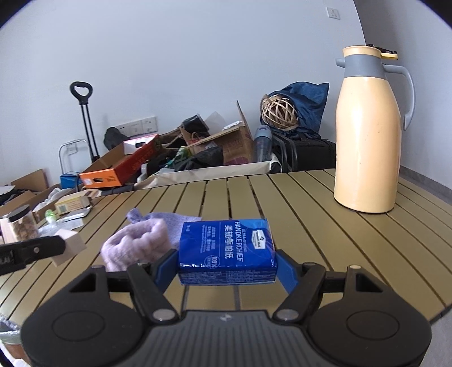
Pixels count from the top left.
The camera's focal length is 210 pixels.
Operator: 30 mm: is the blue tissue pack wider than that?
Robot: Yep
Operator: For my depth test, please say which of the blue tissue pack and the cream jug is the farther object. Tell me briefly.
Robot: It would be the cream jug.
